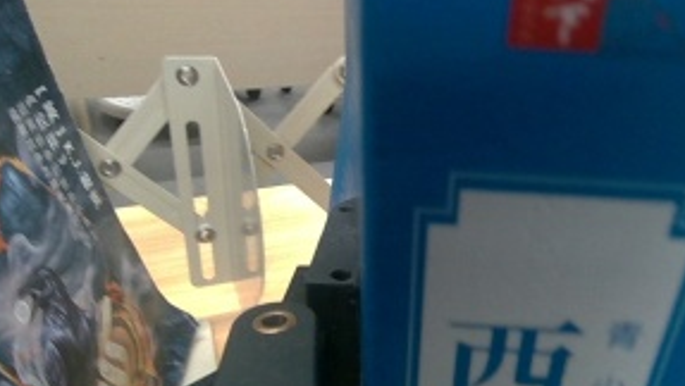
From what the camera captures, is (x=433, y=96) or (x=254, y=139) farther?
(x=254, y=139)

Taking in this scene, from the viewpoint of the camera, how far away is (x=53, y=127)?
0.739 feet

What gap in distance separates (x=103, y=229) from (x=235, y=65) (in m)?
1.30

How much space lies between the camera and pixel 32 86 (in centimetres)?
21.6

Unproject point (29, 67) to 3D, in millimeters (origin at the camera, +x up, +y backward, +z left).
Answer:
(48, -216, 119)

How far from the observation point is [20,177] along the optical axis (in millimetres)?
196

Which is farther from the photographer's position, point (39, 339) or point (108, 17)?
point (108, 17)

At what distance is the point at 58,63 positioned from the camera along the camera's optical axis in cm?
134.6

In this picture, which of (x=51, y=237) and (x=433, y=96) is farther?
(x=51, y=237)

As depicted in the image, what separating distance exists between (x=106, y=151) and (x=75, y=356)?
100 mm

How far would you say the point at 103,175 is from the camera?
0.26 metres

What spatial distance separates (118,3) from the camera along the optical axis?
51.89 inches

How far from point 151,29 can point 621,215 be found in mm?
1470

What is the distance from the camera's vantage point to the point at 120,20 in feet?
4.39

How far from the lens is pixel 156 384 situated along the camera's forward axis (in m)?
0.26

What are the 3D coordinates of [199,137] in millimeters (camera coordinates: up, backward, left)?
(29, -286, 74)

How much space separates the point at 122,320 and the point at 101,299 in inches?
0.73

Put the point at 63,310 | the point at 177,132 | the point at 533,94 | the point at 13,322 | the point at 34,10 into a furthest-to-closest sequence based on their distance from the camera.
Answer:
the point at 34,10 → the point at 177,132 → the point at 63,310 → the point at 13,322 → the point at 533,94

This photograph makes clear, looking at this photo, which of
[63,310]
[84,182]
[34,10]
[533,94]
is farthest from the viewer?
[34,10]

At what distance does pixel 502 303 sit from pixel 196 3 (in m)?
1.45

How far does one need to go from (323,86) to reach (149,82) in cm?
127.9

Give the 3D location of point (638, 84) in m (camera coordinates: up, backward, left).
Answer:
(0.009, -0.040, -0.024)

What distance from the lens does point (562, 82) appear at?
0.135 feet
